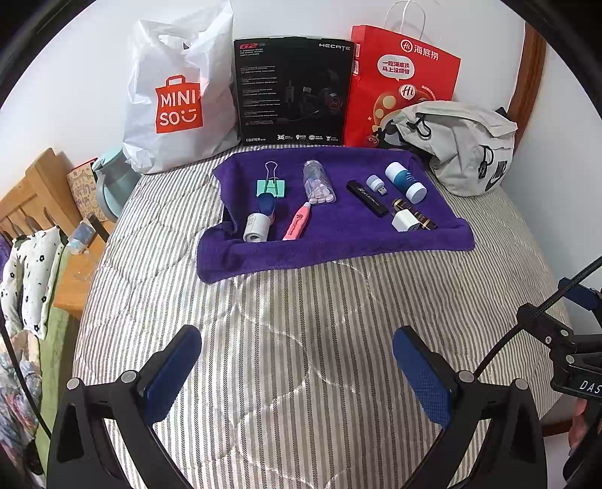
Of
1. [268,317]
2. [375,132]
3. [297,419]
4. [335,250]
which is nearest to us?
[297,419]

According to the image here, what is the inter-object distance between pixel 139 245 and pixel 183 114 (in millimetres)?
226

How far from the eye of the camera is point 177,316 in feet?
0.763

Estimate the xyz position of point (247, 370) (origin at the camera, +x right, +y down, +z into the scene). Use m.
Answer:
(-0.049, 0.107, 0.203)

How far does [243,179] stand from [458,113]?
0.385m

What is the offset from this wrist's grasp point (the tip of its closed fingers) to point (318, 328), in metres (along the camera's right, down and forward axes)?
(0.022, 0.035, 0.100)

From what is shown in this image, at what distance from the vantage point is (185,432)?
15.9cm

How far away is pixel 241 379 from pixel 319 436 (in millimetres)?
93

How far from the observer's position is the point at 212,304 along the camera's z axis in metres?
0.243

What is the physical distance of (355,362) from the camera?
209 millimetres

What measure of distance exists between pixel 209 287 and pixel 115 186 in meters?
0.386

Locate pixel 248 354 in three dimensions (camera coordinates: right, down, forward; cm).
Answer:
(-4.9, 9.3, 21.3)

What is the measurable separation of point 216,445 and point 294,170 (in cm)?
39.7

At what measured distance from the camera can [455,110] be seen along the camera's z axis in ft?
0.842

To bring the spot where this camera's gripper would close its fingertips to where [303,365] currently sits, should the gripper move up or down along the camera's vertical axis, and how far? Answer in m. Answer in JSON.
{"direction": "down", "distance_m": 0.067}

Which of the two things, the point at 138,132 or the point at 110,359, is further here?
the point at 138,132

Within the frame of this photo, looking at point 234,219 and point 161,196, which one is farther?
point 161,196

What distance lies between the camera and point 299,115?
38.6 cm

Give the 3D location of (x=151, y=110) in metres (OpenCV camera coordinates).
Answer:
(-0.256, -0.262, 0.279)

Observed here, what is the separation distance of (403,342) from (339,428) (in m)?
0.141

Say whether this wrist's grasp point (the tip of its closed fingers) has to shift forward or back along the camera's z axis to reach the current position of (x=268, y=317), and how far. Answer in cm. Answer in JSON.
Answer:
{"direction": "forward", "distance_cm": 10.6}

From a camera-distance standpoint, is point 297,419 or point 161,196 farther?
point 161,196

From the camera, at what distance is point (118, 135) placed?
0.332 meters

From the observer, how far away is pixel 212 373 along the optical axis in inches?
7.84

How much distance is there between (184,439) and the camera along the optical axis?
0.155m

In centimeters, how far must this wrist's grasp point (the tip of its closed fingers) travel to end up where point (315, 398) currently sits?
11.2

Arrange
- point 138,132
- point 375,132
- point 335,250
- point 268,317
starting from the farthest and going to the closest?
1. point 375,132
2. point 138,132
3. point 335,250
4. point 268,317
